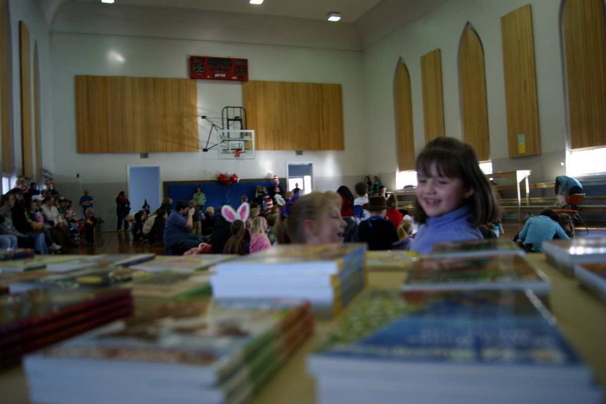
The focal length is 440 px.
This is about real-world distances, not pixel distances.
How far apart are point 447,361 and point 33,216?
8007 mm

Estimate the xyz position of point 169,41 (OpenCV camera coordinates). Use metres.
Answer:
(-4.15, -5.01, 13.63)

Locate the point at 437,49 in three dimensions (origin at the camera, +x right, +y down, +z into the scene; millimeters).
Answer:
(3783, -4272, 12273)

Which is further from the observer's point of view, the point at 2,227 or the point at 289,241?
the point at 2,227

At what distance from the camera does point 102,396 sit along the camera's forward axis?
0.45m

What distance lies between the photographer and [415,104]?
13273mm

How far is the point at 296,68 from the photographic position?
14875mm

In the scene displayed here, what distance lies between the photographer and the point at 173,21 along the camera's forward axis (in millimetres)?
13516

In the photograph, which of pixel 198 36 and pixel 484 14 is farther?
pixel 198 36

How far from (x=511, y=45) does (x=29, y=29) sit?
36.6 ft

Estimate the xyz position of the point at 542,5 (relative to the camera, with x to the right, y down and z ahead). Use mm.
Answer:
(5114, -4182, 9320)

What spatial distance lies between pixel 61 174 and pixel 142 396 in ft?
46.1

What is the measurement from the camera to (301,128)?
1476 cm

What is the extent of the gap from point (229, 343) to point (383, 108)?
14837 millimetres

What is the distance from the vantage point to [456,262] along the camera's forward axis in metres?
0.95

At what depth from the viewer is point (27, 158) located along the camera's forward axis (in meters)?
9.56

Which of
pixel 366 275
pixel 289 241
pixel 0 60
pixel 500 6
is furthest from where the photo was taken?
pixel 500 6

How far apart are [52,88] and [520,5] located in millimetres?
12533

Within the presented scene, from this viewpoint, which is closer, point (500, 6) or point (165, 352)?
point (165, 352)

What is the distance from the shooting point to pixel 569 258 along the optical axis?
40.4 inches

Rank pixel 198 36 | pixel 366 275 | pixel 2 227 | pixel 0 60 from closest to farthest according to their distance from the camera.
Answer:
pixel 366 275, pixel 2 227, pixel 0 60, pixel 198 36

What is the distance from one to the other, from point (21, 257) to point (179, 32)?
13.4m

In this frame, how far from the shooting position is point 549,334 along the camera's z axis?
17.7 inches
